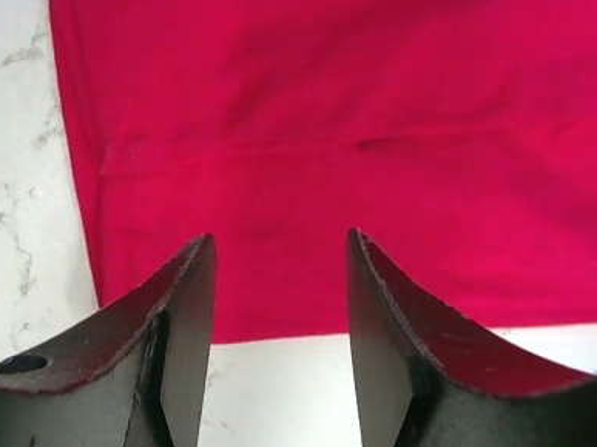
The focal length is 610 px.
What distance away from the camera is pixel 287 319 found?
0.29m

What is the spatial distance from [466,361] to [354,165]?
0.19 meters

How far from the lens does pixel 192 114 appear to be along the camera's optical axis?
9.55 inches

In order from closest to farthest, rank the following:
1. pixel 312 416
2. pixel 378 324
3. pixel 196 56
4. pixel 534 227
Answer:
pixel 378 324
pixel 196 56
pixel 534 227
pixel 312 416

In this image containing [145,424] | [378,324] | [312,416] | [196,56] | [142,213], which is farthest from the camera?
[312,416]

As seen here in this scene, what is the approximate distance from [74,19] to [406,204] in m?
0.16

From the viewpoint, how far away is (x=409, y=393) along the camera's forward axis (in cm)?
7.2

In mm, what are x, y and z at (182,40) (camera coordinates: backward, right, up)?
(-232, -46, 72)

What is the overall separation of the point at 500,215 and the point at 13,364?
0.800ft

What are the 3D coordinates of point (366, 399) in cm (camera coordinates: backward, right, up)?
(-11.2, 1.2, -3.2)

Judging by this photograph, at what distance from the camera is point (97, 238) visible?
0.866 feet

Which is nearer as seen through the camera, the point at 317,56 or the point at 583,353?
the point at 317,56

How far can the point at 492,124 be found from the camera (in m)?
0.26

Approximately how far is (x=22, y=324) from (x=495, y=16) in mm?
251

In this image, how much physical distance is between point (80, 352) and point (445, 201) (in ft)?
0.72

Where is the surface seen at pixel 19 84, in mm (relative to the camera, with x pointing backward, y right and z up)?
(-239, -114, 57)

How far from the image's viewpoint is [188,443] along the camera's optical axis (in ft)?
0.35

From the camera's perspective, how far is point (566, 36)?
0.25m

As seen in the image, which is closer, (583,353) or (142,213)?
(142,213)

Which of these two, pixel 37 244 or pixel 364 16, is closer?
pixel 364 16

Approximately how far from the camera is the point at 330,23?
0.24m

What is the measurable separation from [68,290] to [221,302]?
0.230ft

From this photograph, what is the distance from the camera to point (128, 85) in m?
0.23
